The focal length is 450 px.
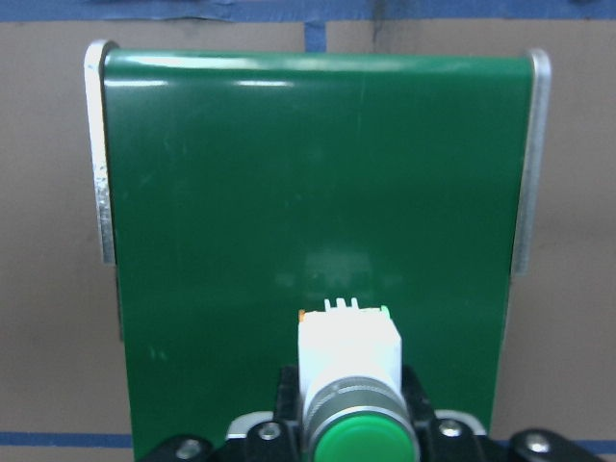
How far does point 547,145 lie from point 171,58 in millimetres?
185

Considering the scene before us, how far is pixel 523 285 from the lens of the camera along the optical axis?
0.244m

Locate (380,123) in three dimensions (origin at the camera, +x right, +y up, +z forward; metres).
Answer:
(0.024, 0.037, 0.158)

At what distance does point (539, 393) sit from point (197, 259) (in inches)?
8.45

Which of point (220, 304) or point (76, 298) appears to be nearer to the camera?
point (220, 304)

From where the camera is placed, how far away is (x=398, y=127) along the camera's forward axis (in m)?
0.158

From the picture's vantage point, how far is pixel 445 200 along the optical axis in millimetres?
163

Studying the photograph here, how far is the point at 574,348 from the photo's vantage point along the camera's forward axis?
25.2 centimetres

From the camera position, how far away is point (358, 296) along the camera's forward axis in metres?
0.171

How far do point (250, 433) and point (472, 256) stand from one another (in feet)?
0.337

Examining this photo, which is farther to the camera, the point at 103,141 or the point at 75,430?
the point at 75,430

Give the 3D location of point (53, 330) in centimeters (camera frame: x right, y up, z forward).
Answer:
(-14.9, -5.9, 25.5)

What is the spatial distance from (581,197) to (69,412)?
316mm

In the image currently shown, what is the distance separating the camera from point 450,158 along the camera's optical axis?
160mm

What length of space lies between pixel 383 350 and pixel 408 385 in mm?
14

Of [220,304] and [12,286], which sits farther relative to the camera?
[12,286]

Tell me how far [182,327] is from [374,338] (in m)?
0.078

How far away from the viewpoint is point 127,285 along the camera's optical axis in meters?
0.171

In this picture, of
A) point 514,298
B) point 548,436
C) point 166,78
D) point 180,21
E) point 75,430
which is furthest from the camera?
point 75,430

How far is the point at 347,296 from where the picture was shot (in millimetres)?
171

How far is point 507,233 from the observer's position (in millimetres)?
165

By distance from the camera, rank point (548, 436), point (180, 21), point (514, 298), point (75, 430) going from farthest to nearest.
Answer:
point (75, 430), point (514, 298), point (180, 21), point (548, 436)

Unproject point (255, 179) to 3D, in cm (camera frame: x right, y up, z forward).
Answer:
(-2.1, 1.8, 16.2)
